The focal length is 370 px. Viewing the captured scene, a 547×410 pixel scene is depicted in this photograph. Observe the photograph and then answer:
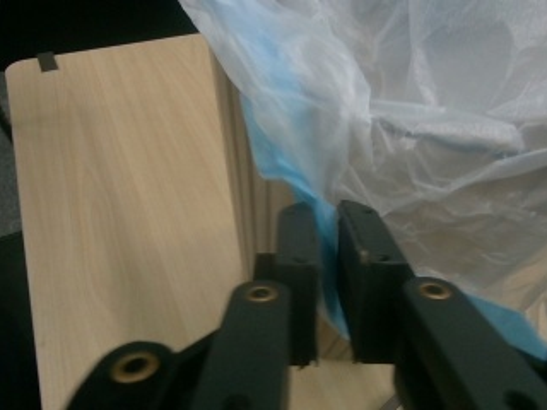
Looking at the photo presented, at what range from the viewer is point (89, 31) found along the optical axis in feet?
3.685

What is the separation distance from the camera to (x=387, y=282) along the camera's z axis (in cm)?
7.6

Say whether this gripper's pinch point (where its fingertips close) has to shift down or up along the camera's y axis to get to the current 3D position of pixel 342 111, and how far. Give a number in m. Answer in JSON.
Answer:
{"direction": "up", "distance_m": 0.035}

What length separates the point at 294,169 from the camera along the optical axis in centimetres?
10.6

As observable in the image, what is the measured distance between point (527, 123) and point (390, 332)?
0.321ft

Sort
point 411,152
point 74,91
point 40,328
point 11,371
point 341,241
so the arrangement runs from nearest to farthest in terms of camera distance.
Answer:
point 341,241 < point 411,152 < point 40,328 < point 11,371 < point 74,91

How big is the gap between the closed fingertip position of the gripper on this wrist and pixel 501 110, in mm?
84

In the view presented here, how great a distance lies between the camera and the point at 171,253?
359mm

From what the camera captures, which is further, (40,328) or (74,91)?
(74,91)

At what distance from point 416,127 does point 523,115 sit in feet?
0.146

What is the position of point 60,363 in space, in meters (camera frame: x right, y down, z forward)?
(-0.166, 0.124, 0.296)

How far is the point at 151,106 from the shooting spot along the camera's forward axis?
0.487 m

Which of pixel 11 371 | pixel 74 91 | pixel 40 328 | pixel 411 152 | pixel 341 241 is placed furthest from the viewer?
pixel 74 91

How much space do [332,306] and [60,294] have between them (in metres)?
0.312

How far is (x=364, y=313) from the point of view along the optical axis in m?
0.077

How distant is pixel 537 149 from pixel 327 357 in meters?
0.238

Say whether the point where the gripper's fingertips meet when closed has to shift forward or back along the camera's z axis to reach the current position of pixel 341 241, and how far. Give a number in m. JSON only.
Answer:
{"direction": "back", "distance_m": 0.018}

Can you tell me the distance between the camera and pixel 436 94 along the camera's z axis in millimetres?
143

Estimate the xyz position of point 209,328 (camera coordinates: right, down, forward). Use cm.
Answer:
(-5.4, 10.5, 31.6)

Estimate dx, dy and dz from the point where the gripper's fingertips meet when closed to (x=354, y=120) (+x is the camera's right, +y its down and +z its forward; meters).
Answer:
(0.012, -0.033, 0.003)

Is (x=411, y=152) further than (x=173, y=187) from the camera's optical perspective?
No

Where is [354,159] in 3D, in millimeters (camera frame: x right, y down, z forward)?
(26, -14, 118)

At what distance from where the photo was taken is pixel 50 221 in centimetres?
37.4

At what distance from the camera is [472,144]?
11.8cm

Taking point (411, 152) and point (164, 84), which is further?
point (164, 84)

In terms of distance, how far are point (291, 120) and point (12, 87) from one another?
53.2 cm

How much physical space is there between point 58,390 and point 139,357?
0.953ft
